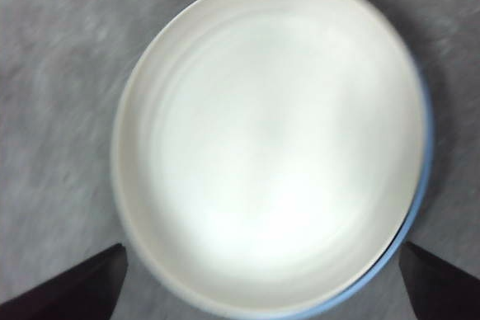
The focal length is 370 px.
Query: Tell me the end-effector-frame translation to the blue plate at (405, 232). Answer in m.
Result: right: 0.074, down: 0.032, forward: 0.066
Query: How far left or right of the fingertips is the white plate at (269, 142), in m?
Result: right: 0.004
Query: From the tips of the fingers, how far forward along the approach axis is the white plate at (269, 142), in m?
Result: 0.140
